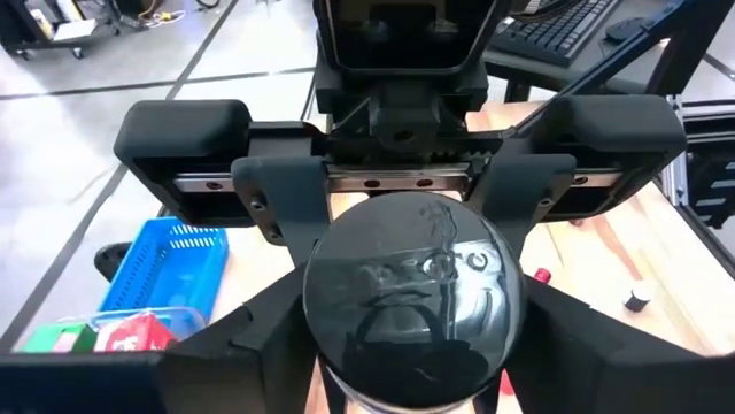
- Depth of point column 37, row 77 from the viewer?
- 3.03 m or so.
- Of point column 23, row 84 and point column 35, row 166, which lies nearer to the camera?
- Looks like point column 35, row 166.
- What distance is point column 258, row 247 from the camera at?
- 0.52 m or so.
- I want to know how far point column 37, row 77 is from point column 264, row 173.
- Best guess: 4.12 m.
- Looking at this photo, what's the depth of point column 63, row 239?
- Estimated at 1.78 m.
